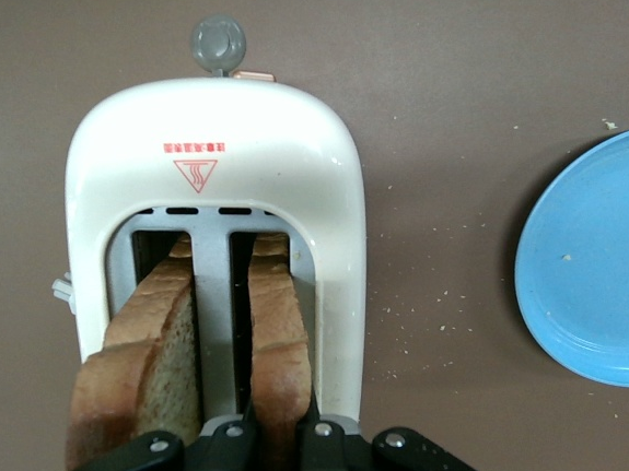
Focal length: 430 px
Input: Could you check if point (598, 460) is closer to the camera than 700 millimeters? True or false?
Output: True.
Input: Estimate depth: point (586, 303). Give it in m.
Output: About 0.331 meters.
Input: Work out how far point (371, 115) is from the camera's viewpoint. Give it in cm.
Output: About 31.4 centimeters.
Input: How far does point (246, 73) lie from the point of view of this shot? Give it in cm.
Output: About 28.8 centimeters.
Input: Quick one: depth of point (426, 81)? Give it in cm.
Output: About 30.7 centimeters.
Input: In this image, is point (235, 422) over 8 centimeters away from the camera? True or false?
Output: True.
